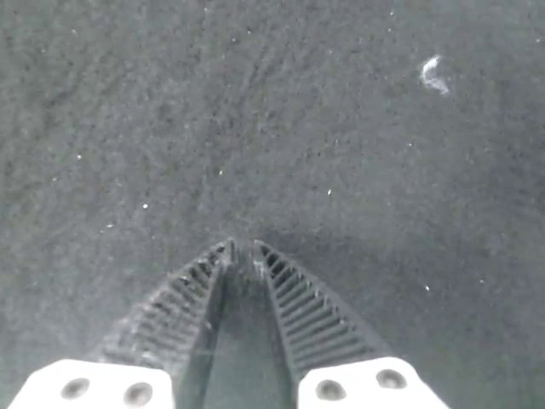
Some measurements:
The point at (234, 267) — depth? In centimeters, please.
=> 13.2 cm
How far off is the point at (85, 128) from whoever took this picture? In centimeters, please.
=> 13.9 cm
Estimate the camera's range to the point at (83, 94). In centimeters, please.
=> 14.0 cm
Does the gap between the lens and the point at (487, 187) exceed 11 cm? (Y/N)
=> Y
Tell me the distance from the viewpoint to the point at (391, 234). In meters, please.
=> 0.139 m
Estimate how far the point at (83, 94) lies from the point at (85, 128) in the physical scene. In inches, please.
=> 0.5 in
